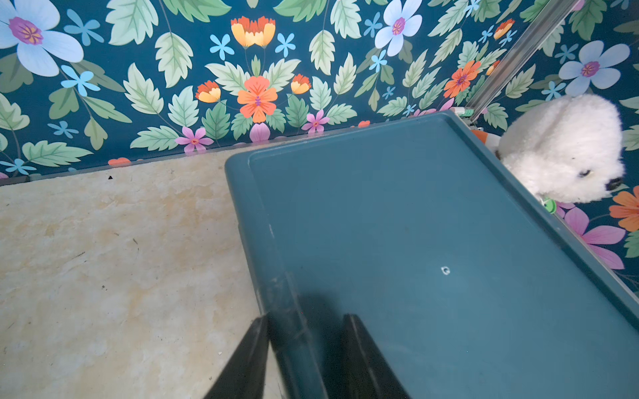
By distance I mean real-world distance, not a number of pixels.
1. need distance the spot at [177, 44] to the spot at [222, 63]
About 5.9 centimetres.
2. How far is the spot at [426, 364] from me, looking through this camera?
9.9 centimetres from the camera.
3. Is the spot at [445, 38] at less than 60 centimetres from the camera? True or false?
true
